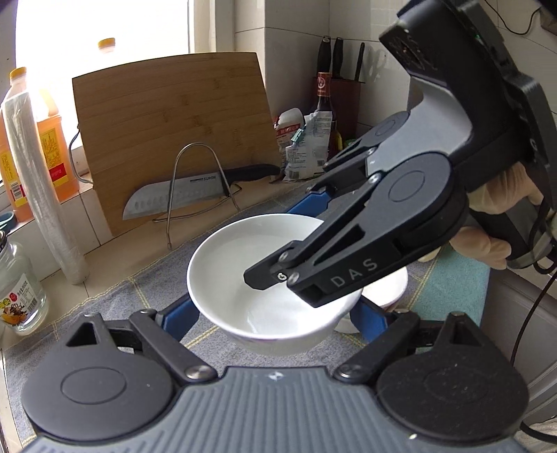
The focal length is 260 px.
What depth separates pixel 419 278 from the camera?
335mm

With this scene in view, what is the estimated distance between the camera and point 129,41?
0.368 m

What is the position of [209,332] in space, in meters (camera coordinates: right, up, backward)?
(-0.076, -0.113, -0.273)

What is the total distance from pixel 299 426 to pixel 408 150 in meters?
0.110

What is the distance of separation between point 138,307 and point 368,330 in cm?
29.0

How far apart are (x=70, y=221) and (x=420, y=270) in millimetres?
570

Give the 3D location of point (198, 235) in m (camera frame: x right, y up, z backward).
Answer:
(-0.128, -0.003, -0.417)

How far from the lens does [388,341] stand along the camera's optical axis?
74 millimetres

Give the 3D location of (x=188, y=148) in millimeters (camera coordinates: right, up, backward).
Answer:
(-138, 135, -378)

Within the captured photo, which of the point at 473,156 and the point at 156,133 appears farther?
the point at 156,133

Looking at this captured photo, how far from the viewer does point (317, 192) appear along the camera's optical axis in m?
0.181

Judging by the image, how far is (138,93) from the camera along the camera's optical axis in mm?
306

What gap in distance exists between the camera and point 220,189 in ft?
1.402

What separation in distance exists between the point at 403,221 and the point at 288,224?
4.81 inches

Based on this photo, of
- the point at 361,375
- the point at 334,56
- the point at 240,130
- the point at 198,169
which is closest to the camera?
the point at 361,375

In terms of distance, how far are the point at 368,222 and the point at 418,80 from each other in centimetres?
8.4

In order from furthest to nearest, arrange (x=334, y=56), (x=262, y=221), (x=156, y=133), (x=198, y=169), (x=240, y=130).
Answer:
(x=334, y=56)
(x=240, y=130)
(x=198, y=169)
(x=156, y=133)
(x=262, y=221)

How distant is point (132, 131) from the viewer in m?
0.314

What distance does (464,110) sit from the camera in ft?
0.213

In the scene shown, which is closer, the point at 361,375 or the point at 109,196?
the point at 361,375

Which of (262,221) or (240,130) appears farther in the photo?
(240,130)

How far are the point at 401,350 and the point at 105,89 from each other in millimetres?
428

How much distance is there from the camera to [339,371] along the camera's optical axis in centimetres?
5.8
